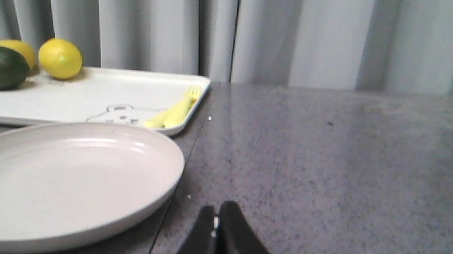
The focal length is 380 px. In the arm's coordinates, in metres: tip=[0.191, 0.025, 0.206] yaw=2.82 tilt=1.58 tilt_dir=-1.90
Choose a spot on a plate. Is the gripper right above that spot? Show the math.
Plate: pixel (58, 187)
Going straight down, the gripper lands: below the image
Gap right in the image ≈ -0.140 m
Gap up in the image ≈ 0.192 m
Image right, in the arm's axes = (cos(yaw), sin(yaw)) = (cos(2.82), sin(2.82)) = (-0.949, 0.316)
Image up, in the arm's axes = (-sin(yaw), cos(yaw)) = (-0.316, -0.949)
Move = gap right * image right + gap up * image up = -0.140 * (-0.949, 0.316) + 0.192 * (-0.316, -0.949) = (0.072, -0.226) m
Target = tip + move = (0.191, 0.025) + (0.072, -0.226) = (0.263, -0.201) m
Distance to move = sqrt(0.072^2 + (-0.226)^2) = 0.237 m
Lined up (within 0.02 m)? 0.237 >= 0.02, so no
